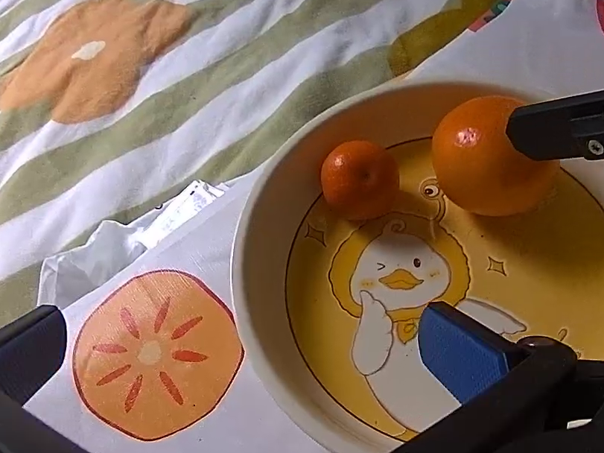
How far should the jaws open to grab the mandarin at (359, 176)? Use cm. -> 3.7 cm
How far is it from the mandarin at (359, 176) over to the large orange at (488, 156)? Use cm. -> 5.9 cm
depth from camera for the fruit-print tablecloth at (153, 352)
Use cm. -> 25.3 cm
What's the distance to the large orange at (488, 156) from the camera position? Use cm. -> 22.2 cm
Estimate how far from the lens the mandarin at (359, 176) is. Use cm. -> 24.9 cm
